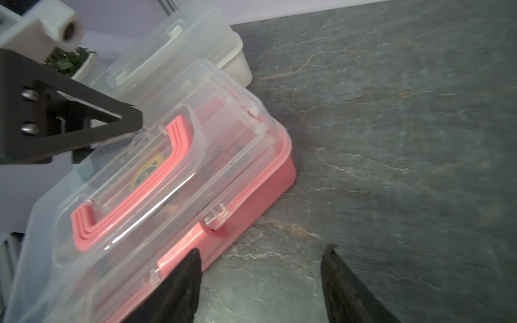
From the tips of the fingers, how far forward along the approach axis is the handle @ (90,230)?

1.8 inches

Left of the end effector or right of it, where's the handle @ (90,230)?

left

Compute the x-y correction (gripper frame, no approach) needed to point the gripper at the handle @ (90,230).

left by 5.5 inches, down by 1.2 inches

